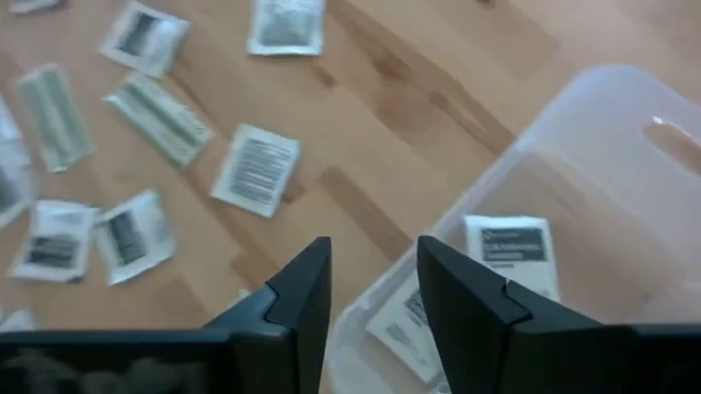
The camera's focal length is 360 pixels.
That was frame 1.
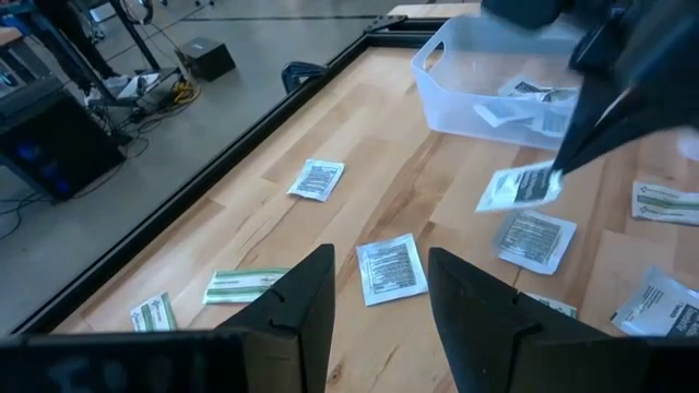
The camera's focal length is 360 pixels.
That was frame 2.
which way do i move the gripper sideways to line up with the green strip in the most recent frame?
left
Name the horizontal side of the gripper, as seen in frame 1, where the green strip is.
left
